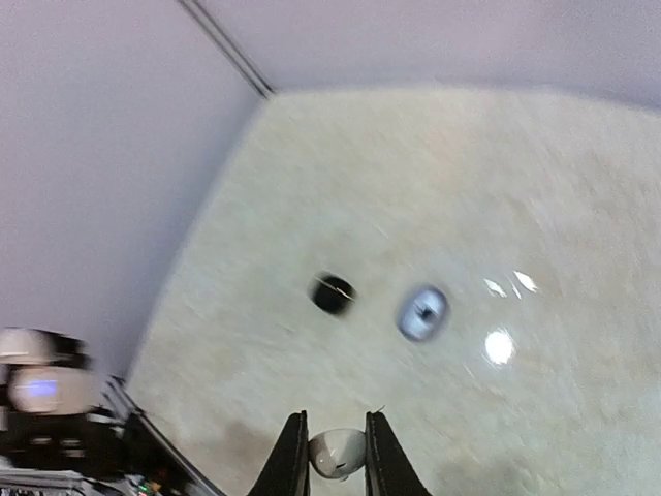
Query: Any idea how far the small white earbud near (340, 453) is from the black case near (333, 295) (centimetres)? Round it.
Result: Roughly 35 cm.
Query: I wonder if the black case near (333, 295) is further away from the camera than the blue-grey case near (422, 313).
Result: Yes.
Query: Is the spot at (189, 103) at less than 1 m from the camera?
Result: Yes.
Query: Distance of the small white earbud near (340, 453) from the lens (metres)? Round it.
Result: Roughly 0.09 m.
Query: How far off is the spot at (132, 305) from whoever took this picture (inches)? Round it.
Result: Roughly 24 in.
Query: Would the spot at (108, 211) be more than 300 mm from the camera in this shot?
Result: Yes.
